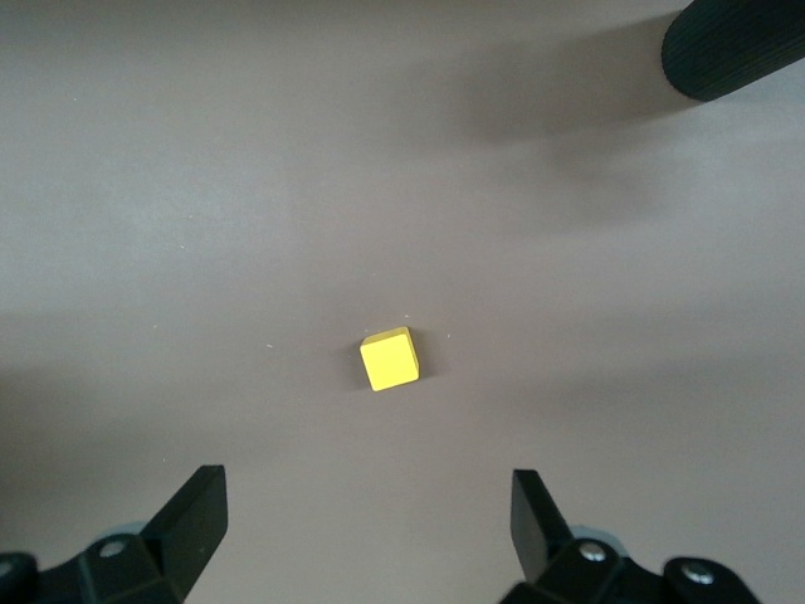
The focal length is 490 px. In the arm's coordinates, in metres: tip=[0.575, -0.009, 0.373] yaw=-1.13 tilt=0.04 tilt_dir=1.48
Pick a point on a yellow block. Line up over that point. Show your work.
Yellow block: pixel (390, 355)
Spot straight below the gripper: (403, 332)
Error right in the picture ≈ -0.014 m
Error up in the picture ≈ -0.022 m
Picture right, in the arm's axes = (cos(yaw), sin(yaw)) = (cos(-1.13), sin(-1.13)) = (0.427, -0.904)
Picture up, in the arm's axes = (-sin(yaw), cos(yaw)) = (0.904, 0.427)
Move = error right * picture right + error up * picture up = -0.014 * (0.427, -0.904) + (-0.022) * (0.904, 0.427) = (-0.026, 0.003) m
Goal = tip + move = (0.575, -0.009) + (-0.026, 0.003) = (0.549, -0.006) m
Distance to move = sqrt((-0.026)^2 + 0.003^2) = 0.026 m
Already lined up (within 0.02 m)? 0.026 >= 0.02, so no
